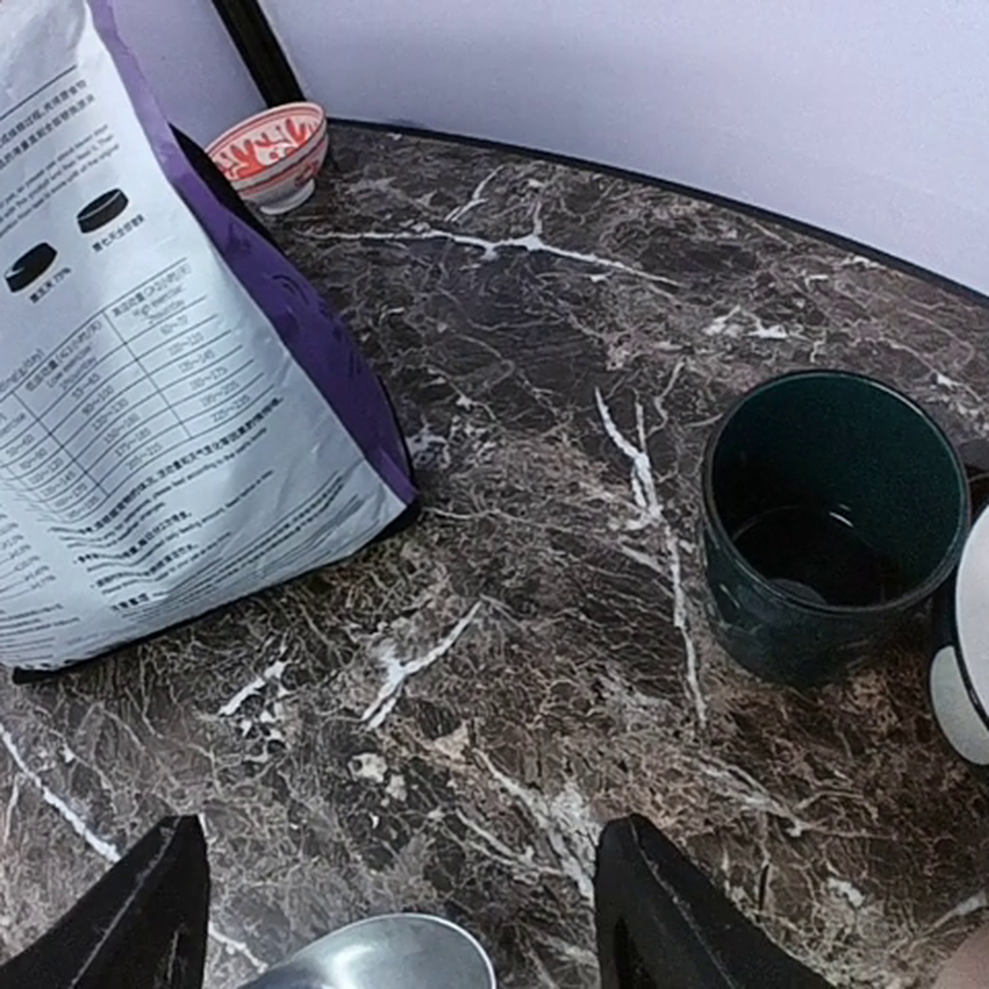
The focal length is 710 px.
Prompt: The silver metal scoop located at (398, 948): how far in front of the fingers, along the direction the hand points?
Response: 4.5 centimetres

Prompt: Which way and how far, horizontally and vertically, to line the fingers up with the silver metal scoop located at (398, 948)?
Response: 0.1 centimetres left / 11.5 centimetres down

